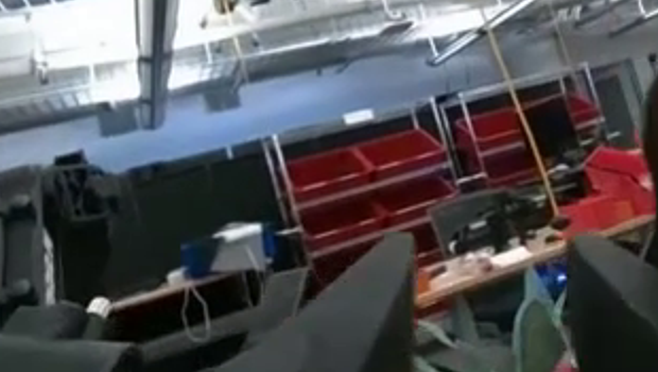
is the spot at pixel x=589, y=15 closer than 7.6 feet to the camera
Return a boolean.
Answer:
false
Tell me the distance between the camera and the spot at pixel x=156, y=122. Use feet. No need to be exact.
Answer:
16
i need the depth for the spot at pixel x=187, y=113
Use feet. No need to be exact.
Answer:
17
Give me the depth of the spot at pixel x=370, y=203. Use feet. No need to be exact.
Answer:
13
